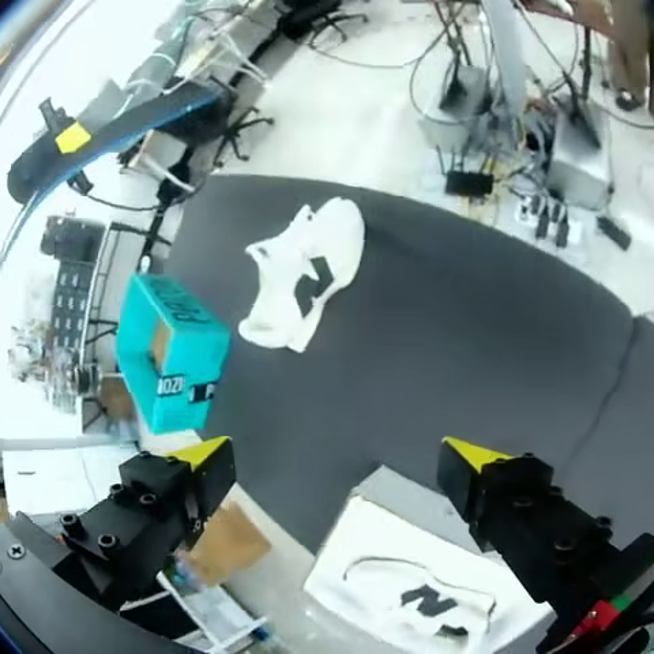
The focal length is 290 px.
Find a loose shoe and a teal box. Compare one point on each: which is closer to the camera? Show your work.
Loose shoe: at (304, 273), depth ≈ 43.9 cm
Teal box: at (175, 353), depth ≈ 51.8 cm
Comparison: 43.9 < 51.8
Closer to the camera: loose shoe
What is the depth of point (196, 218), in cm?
78.8
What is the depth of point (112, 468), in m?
2.209
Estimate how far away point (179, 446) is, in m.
2.126
